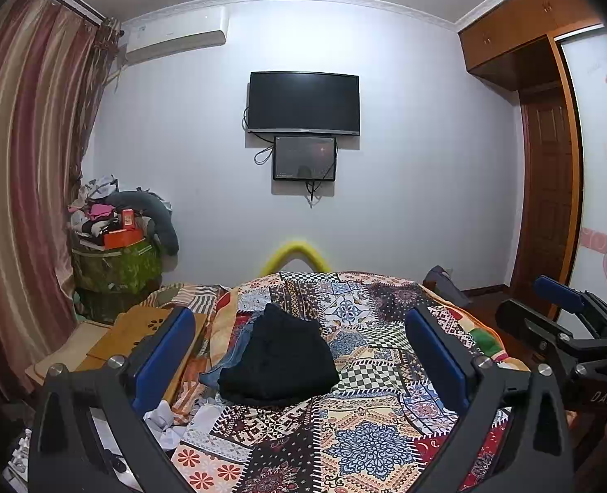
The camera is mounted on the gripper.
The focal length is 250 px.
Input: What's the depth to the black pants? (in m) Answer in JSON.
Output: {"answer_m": 0.59}
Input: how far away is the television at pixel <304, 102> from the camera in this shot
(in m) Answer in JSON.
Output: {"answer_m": 1.44}
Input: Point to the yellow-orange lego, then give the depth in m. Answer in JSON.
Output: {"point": null, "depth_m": null}
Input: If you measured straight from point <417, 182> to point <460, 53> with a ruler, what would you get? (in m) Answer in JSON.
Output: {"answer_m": 1.38}
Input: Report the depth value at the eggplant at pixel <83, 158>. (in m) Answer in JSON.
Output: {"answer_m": null}
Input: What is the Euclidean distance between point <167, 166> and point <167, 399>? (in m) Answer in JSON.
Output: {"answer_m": 1.56}
